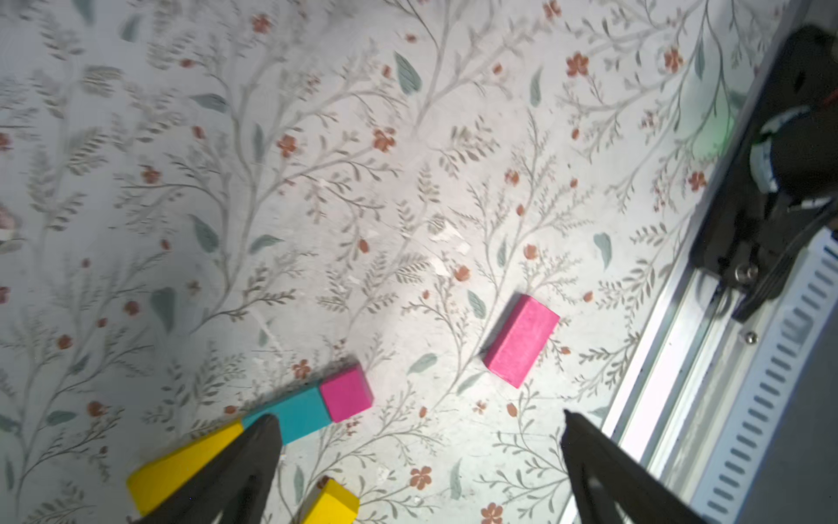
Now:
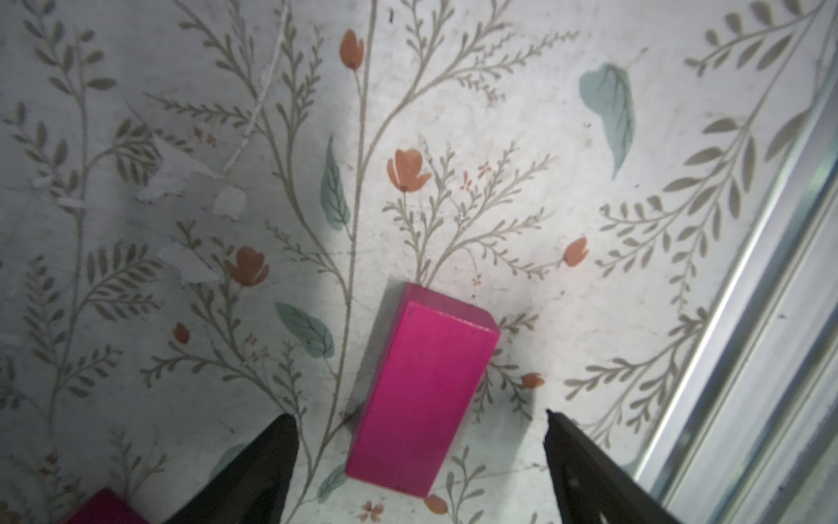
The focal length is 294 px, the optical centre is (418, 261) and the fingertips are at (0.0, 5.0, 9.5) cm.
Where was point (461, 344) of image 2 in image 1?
[540, 323]
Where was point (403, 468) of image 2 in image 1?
[510, 372]
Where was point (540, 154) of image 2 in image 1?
[578, 257]
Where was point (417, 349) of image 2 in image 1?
[523, 320]
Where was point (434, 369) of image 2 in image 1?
[528, 331]
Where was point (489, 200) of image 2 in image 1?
[558, 269]
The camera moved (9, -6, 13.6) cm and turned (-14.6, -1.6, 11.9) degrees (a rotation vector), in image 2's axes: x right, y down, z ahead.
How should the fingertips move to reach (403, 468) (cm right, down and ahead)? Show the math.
Match in image 1: (510, 372)
Lens distortion: small
Without the rotation = (510, 372) rotated by (14.6, 1.6, -11.9) degrees = (527, 273)
Disparity in y = 273 − 468 = -195 px
Pixels from centre = 273 − 261 = 12 px
Depth = (focal length × move down − pixels from centre × move ahead) ÷ disparity = (294 × (-6) − 12 × 13.6) ÷ (-195) = (-1764 − 163.2) ÷ (-195) = -1927.2 ÷ (-195) = 9.9 cm
Right of the camera ≈ -0.5 cm
Down from the camera ≈ 6.5 cm
From the fingertips = (right, down, depth) − fingertips = (-0.5, 6.5, 9.9) − (0.0, 5.0, 9.5) = (-0.5, 1.5, 0.4) cm
Between the fingers? maybe
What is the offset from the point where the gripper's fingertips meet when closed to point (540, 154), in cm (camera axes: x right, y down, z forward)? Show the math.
Match in image 1: (578, 257)
Lens distortion: small
Without the rotation = (578, 257) rotated by (14.6, 1.6, -11.9) degrees = (585, 143)
Disparity in x = 585 − 540 = 45 px
Pixels from centre = 585 − 418 = 167 px
Depth = (focal length × move right − pixels from centre × move ahead) ÷ disparity = (294 × 9 − 167 × 13.6) ÷ 45 = (2646 − 2271.2) ÷ 45 = 374.8 ÷ 45 = 8.3 cm
Right of the camera ≈ 3.4 cm
Down from the camera ≈ -2.9 cm
From the fingertips = (right, down, depth) − fingertips = (3.4, -2.9, 8.3) − (0.0, 5.0, 9.5) = (3.4, -7.9, -1.2) cm
Between the fingers? no
